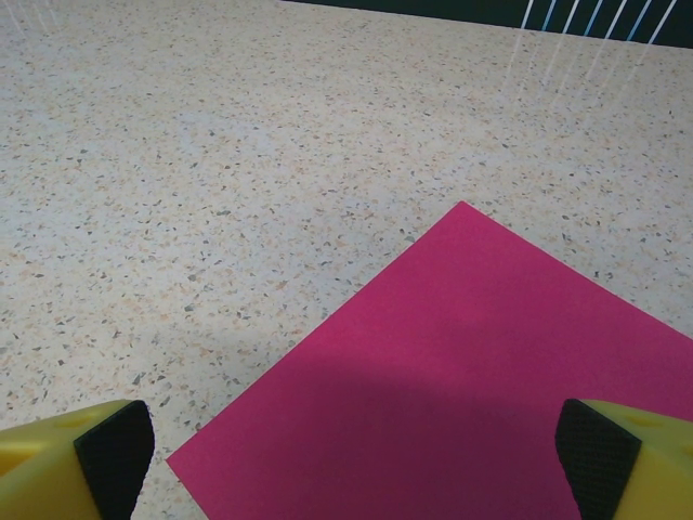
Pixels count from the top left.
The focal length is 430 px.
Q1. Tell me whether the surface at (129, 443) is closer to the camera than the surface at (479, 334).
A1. Yep.

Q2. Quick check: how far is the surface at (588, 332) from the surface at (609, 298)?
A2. The straight-line distance between the surface at (588, 332) and the surface at (609, 298) is 1.0 in.

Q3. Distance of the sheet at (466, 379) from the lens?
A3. The sheet at (466, 379) is at a depth of 7.0 in.

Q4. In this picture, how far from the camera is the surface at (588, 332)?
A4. In this image, the depth of the surface at (588, 332) is roughly 7.6 in.

